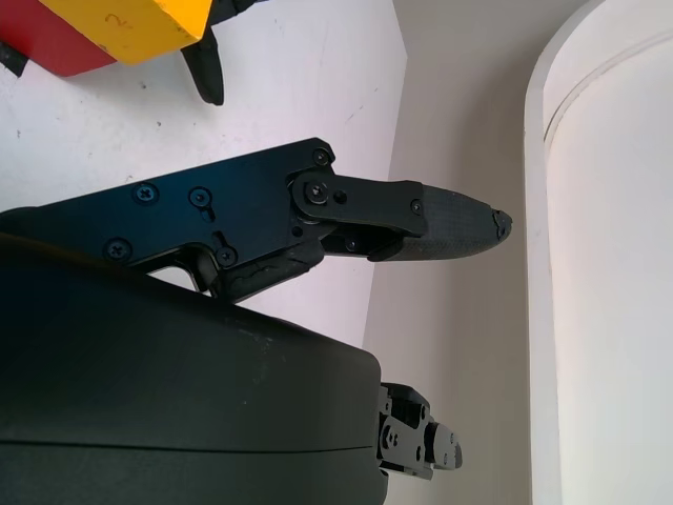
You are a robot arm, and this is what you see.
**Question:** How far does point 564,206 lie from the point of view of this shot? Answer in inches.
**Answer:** about 30.8 inches

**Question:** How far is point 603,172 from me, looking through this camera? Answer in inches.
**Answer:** about 30.7 inches

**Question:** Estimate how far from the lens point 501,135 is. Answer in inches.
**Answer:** about 33.2 inches

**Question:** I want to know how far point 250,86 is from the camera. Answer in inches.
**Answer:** about 15.4 inches

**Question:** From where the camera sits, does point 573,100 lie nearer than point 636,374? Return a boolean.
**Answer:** false

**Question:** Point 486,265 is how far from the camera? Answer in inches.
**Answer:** about 29.3 inches

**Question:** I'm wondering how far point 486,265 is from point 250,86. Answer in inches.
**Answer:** about 20.7 inches

